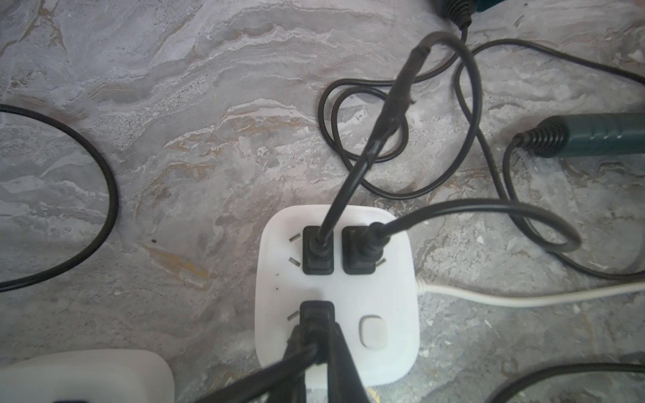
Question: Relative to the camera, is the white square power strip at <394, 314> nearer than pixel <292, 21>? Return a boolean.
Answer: true

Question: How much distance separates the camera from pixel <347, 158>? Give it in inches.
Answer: 7.1 inches

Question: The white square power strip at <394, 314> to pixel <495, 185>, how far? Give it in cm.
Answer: 14.4 centimeters

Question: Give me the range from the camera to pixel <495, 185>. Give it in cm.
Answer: 19.1 centimeters

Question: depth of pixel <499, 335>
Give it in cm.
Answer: 16.2 centimeters

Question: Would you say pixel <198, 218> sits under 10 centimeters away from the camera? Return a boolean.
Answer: false

